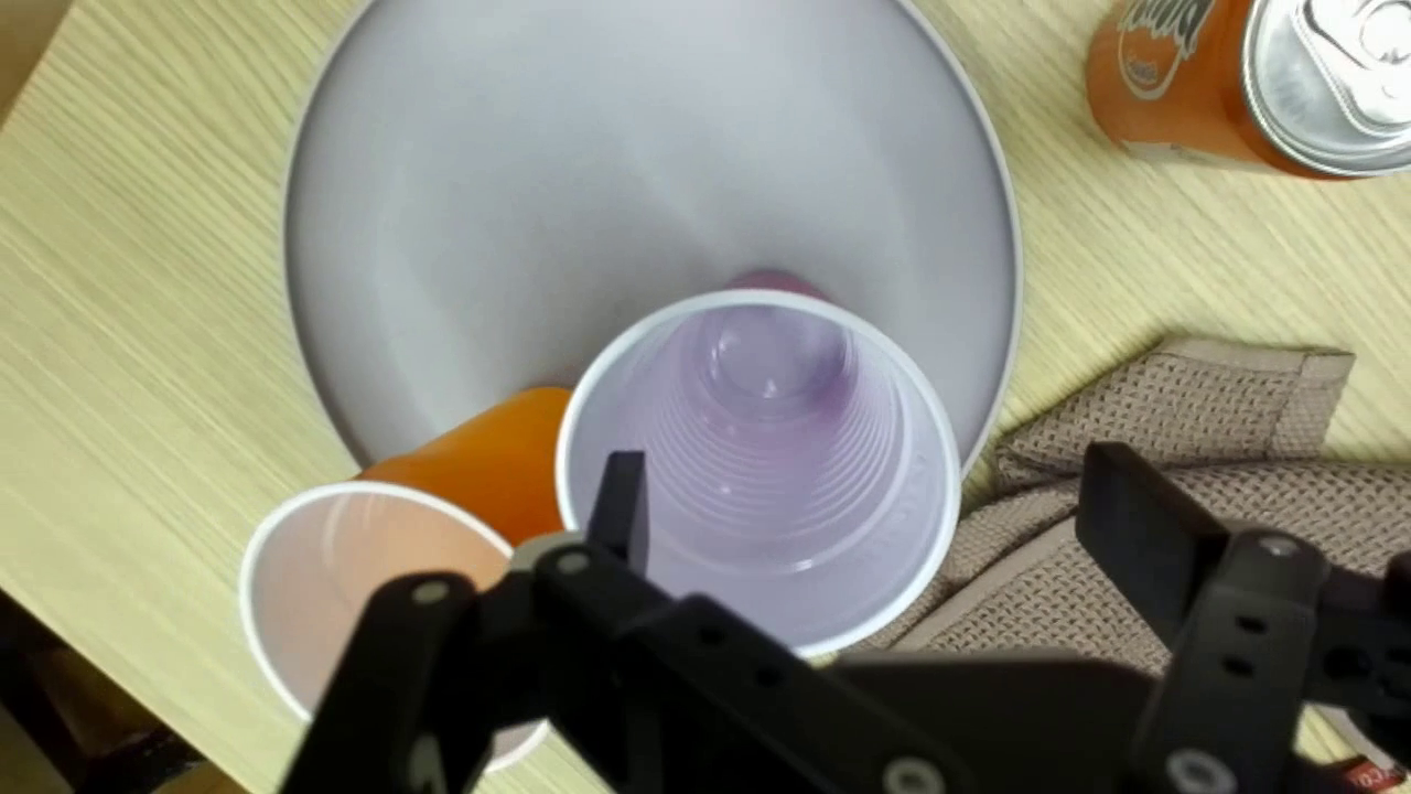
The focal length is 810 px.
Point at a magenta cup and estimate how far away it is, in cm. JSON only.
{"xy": [771, 528], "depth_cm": 23.6}
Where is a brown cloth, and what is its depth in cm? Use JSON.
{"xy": [1225, 407], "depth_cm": 27.3}
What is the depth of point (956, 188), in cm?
26.5
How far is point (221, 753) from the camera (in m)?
0.41
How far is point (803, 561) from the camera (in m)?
0.22
